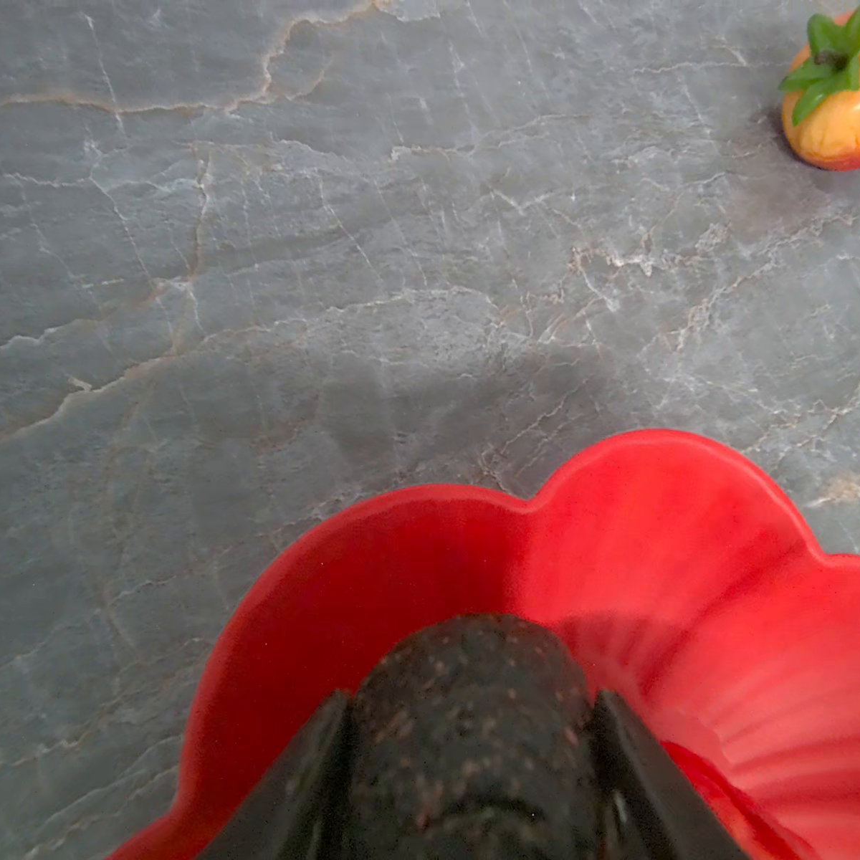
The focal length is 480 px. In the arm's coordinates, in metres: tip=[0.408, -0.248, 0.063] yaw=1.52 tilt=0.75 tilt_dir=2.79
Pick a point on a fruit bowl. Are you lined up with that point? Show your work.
Fruit bowl: pixel (806, 679)
Where the gripper would land if lowered straight down: (471, 715)
Offset right in the image ≈ 0.122 m
Offset up in the image ≈ -0.008 m (measured in the arm's xy plane; from this camera angle, the point appears above the landing spot)
Image right, in the arm's axes = (cos(yaw), sin(yaw)) = (cos(1.52), sin(1.52)) = (0.051, 0.999)
Image up, in the arm's axes = (-sin(yaw), cos(yaw)) = (-0.999, 0.051)
Move = offset right × image right + offset up × image up = 0.122 × (0.051, 0.999) + (-0.008) × (-0.999, 0.051) = (0.014, 0.121) m
New position = tip + move = (0.408, -0.248) + (0.014, 0.121) = (0.422, -0.127) m
Length of the move = √(0.014² + 0.121²) = 0.122 m
Lined up (within 0.02 m)? 0.122 ≥ 0.02, so no
